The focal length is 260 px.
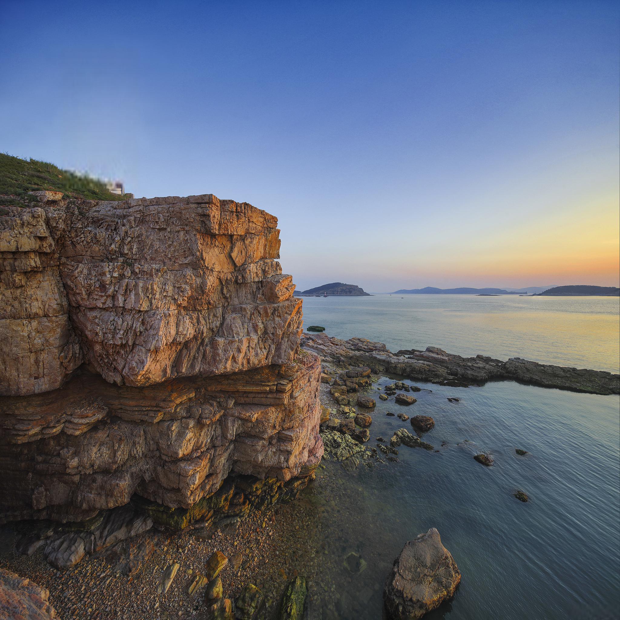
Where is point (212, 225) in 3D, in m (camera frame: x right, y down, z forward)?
(-4.51, -3.91, 11.92)

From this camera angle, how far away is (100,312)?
1120cm

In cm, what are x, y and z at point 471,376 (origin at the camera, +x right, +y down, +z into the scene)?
(2601, 1068, 4138)

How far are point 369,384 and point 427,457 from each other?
52.2 feet

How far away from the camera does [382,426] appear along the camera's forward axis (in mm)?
26562

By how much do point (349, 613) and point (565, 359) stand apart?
63.8 metres

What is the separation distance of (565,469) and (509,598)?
14.5 meters

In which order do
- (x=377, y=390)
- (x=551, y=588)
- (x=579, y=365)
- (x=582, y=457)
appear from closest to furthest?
(x=551, y=588), (x=582, y=457), (x=377, y=390), (x=579, y=365)

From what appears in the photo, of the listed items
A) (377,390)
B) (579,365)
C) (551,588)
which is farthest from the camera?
(579,365)

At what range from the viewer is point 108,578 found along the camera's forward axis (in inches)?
418

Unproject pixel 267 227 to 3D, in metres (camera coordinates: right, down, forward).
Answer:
(-2.42, -4.70, 14.66)

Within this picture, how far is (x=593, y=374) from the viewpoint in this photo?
1641 inches

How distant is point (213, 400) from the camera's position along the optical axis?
44.7ft

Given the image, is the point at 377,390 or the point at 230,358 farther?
the point at 377,390

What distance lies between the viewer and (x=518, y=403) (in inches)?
1323

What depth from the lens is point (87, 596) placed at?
10070 millimetres

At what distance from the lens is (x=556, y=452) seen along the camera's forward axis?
23.8m

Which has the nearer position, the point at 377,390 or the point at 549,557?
the point at 549,557

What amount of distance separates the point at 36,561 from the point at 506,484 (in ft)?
92.7

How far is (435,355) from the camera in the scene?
50094mm

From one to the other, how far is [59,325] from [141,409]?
5.05 metres

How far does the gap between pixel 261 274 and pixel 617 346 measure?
3455 inches

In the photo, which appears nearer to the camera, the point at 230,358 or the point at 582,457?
the point at 230,358
